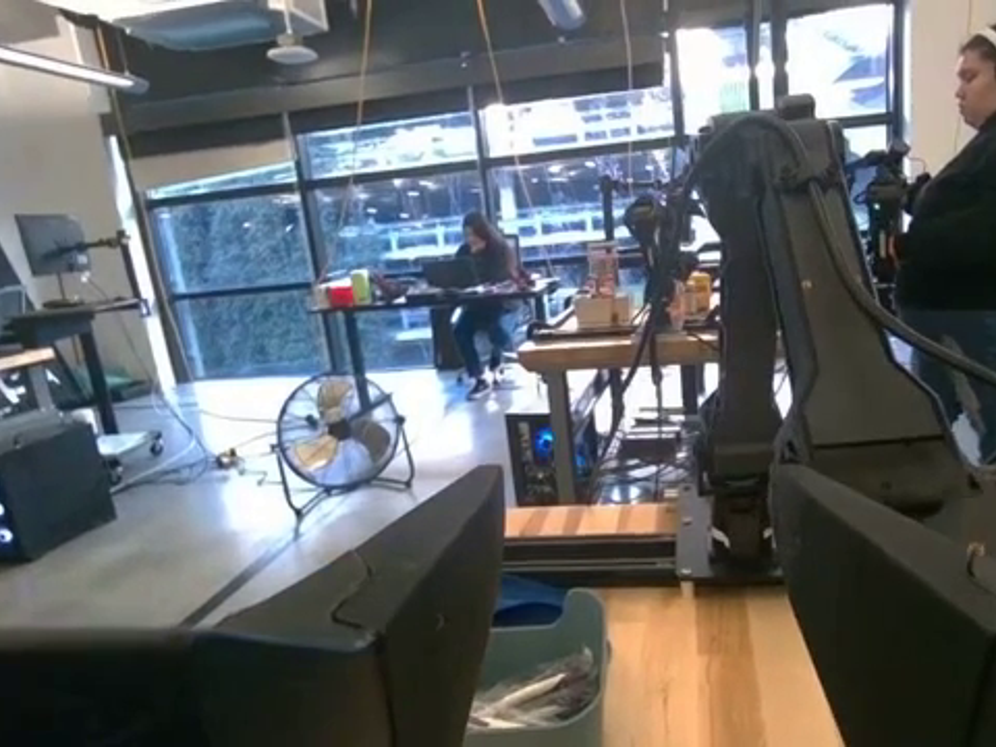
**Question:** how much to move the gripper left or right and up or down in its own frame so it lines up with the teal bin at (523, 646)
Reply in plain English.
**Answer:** Move 58 mm left and 289 mm down.

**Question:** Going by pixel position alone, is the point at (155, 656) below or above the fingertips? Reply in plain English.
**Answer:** The point at (155, 656) appears below the fingertips in the photo.

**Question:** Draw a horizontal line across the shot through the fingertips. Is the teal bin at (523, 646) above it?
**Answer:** No.

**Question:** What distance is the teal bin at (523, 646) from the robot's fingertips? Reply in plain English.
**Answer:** 414 mm.

